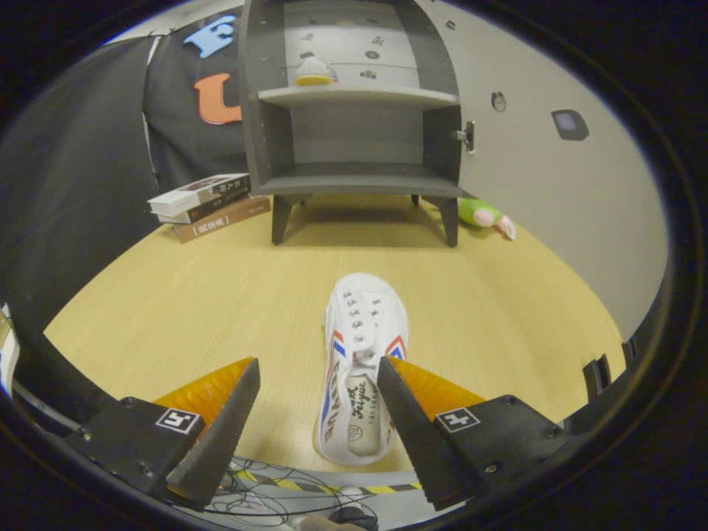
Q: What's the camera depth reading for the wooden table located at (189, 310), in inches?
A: About 10 inches
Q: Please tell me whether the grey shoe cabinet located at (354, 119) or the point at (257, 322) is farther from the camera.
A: The grey shoe cabinet located at (354, 119)
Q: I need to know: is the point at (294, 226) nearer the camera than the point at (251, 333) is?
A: No
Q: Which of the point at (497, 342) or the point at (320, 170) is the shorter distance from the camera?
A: The point at (497, 342)
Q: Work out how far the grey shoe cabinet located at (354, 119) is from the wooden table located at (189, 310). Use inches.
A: About 22 inches
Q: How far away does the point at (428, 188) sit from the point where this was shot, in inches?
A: About 13 inches
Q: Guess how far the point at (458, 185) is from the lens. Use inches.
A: About 14 inches
